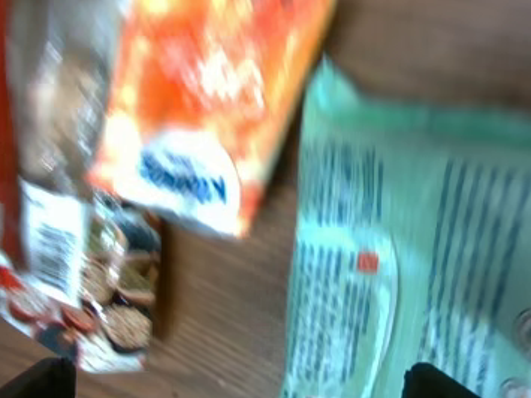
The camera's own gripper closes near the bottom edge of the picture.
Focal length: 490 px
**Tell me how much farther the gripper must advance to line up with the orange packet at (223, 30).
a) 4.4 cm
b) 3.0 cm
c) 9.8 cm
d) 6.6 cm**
d)

